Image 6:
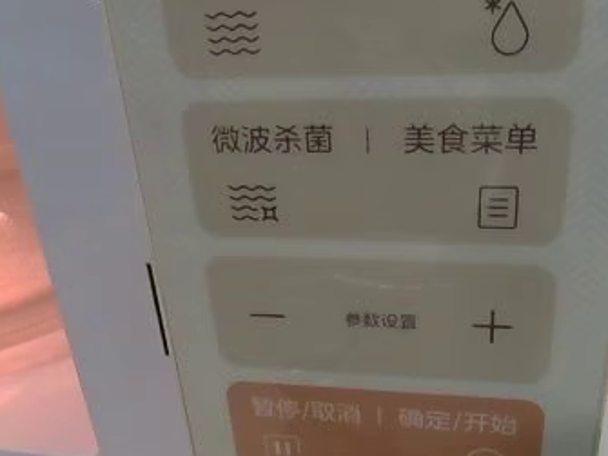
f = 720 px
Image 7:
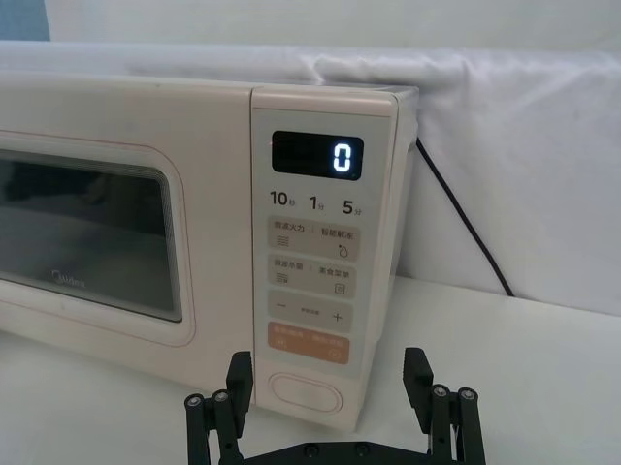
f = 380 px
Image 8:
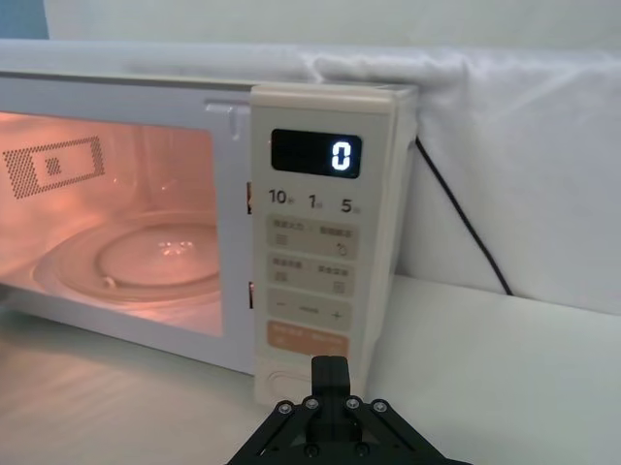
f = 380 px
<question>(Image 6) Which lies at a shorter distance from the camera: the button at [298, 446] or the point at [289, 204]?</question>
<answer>The point at [289, 204].</answer>
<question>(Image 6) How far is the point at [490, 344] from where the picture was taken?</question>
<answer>About 0.118 m.</answer>
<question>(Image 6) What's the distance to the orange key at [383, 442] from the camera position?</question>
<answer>About 0.132 m.</answer>
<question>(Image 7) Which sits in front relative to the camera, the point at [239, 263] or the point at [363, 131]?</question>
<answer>The point at [363, 131].</answer>
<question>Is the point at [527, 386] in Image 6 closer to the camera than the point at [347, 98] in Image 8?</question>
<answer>Yes.</answer>
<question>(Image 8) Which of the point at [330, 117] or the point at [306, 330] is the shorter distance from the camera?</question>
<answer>The point at [330, 117].</answer>
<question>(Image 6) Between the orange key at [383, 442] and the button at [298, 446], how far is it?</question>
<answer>About 0.017 m.</answer>
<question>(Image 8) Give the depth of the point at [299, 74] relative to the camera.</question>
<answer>About 0.489 m.</answer>
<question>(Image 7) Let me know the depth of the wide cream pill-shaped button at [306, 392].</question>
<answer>About 0.284 m.</answer>
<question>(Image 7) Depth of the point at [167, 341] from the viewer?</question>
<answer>About 0.311 m.</answer>
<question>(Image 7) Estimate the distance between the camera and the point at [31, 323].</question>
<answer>About 0.361 m.</answer>
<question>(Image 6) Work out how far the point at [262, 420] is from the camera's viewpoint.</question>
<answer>About 0.137 m.</answer>
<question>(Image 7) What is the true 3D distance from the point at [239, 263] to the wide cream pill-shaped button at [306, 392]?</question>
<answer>About 0.110 m.</answer>
